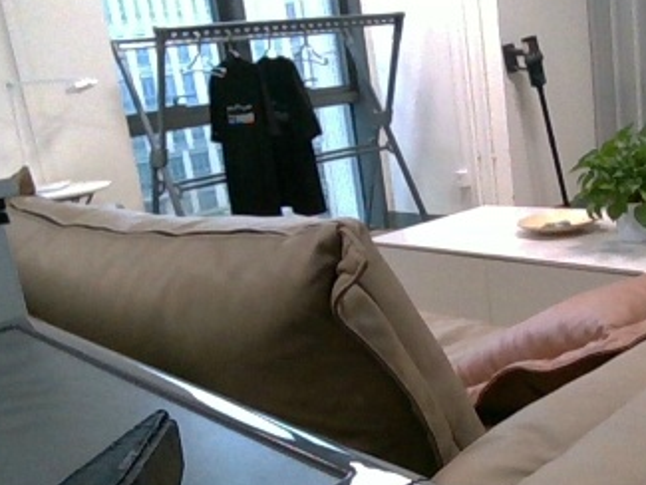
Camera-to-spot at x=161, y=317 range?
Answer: 79.9 cm
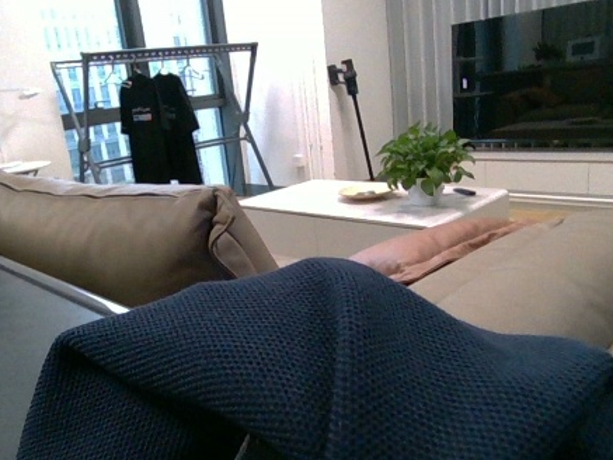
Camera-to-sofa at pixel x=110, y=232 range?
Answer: 74.4 cm
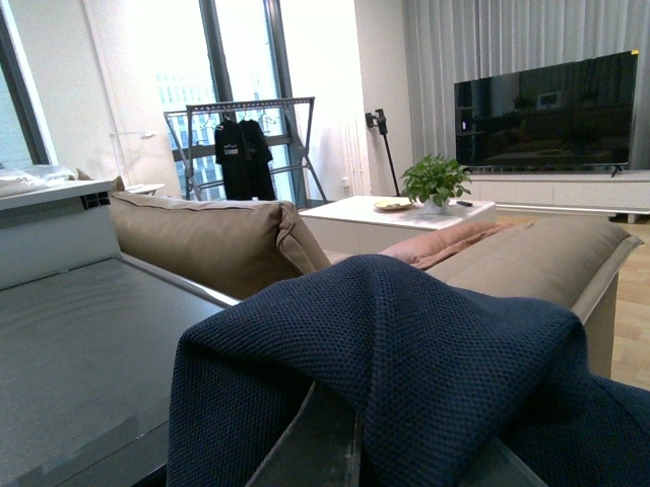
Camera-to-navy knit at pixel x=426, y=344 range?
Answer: 6.9 cm
